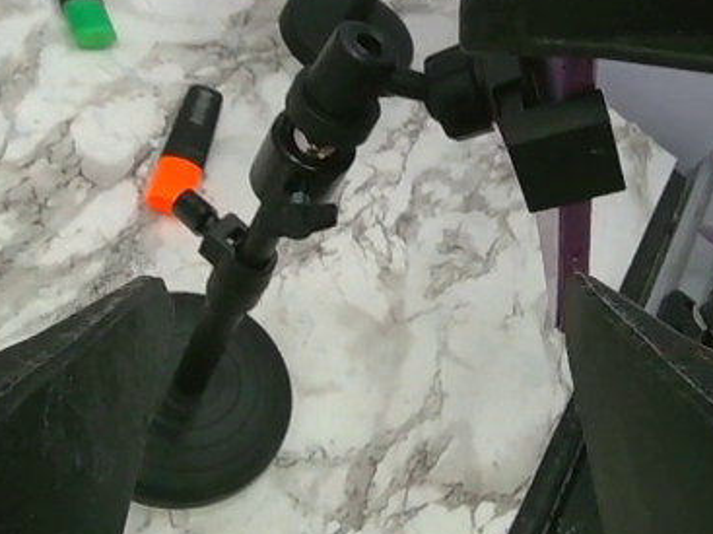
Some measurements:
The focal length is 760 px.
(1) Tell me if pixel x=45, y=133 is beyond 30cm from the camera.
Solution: Yes.
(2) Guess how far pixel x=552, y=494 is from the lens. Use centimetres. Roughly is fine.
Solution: About 46cm.
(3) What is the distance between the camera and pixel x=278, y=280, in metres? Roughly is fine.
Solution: About 0.47m.
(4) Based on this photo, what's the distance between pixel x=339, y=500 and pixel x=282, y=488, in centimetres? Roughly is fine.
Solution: About 3cm.
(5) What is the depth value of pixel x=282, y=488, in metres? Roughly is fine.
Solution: About 0.40m.
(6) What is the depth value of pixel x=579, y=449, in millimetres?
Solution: About 485mm.
